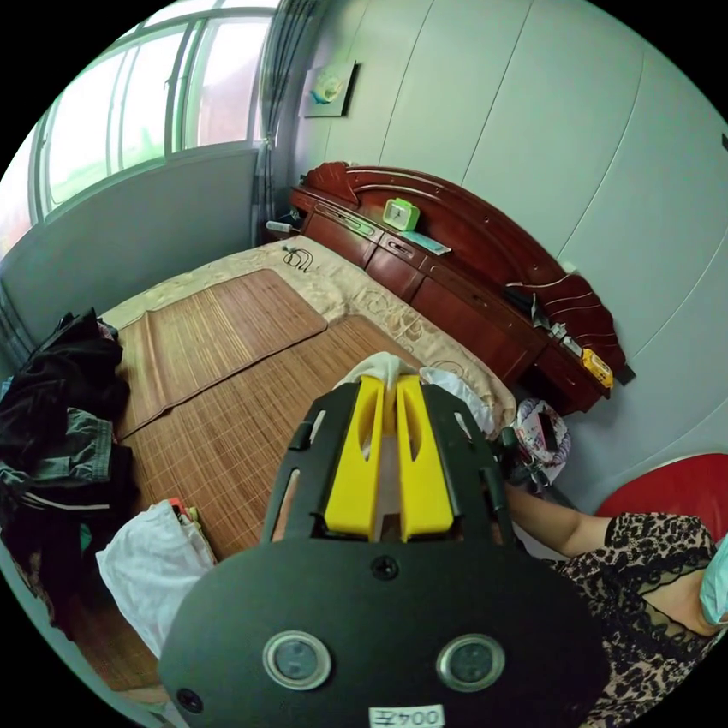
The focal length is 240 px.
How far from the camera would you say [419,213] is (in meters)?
1.123

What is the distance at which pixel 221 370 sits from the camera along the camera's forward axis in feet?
2.688

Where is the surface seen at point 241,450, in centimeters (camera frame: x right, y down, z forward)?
(-37.7, 25.6, 65.2)

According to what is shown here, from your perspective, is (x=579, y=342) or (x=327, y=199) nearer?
(x=579, y=342)

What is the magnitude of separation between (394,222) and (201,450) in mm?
1359

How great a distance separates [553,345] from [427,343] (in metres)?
0.556

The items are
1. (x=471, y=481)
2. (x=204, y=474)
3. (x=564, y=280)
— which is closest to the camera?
(x=471, y=481)

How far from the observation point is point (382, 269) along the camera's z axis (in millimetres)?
1247

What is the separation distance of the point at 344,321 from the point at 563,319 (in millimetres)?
997

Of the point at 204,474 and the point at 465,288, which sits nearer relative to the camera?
the point at 204,474

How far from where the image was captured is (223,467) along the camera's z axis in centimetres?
60.6

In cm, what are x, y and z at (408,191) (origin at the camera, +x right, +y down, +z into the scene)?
(22.4, -96.2, 113.4)

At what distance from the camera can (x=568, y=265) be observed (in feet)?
2.450

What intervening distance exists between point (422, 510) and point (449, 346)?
105.2 centimetres

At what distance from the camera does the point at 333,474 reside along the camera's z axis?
0.071 meters

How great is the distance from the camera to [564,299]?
2.581 ft

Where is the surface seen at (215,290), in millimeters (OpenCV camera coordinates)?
(-789, -393, 1121)

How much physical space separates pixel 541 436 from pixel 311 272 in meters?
1.441

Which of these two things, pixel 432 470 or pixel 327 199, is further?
pixel 327 199

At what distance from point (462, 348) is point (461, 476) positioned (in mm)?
1052

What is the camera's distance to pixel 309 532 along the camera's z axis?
0.056 metres

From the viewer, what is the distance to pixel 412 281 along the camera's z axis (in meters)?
1.152

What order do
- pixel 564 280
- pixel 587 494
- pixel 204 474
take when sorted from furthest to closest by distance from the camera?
1. pixel 587 494
2. pixel 564 280
3. pixel 204 474
